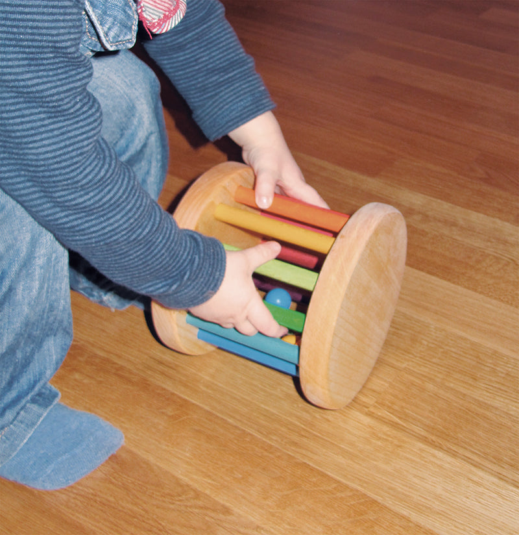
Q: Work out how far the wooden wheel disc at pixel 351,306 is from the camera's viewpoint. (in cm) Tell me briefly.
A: Maybe 65.4 centimeters.
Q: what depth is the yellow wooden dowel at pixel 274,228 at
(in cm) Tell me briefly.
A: About 69.2 centimeters.
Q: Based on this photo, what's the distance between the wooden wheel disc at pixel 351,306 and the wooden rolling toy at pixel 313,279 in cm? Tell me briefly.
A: Somewhere around 4.4 centimeters.
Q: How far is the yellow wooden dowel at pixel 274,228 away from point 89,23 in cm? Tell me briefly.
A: Estimated: 19.4 centimeters.
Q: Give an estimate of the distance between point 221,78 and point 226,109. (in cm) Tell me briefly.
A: 2.4 centimeters or so.
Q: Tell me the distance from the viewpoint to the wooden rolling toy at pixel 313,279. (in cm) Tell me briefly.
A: Estimated at 68.5 centimeters.
